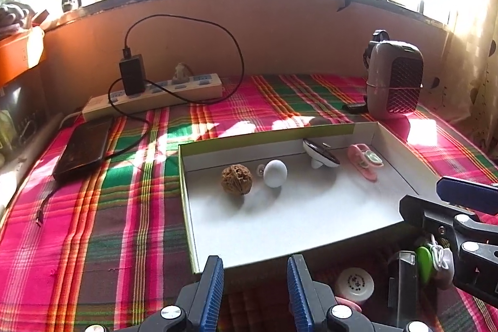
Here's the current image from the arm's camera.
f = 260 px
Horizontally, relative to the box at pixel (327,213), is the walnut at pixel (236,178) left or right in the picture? Left
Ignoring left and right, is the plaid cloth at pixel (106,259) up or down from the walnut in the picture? Down
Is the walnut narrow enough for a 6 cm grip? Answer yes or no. Yes
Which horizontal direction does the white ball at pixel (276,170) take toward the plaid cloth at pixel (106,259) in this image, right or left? Left
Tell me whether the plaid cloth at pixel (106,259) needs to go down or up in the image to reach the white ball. Up
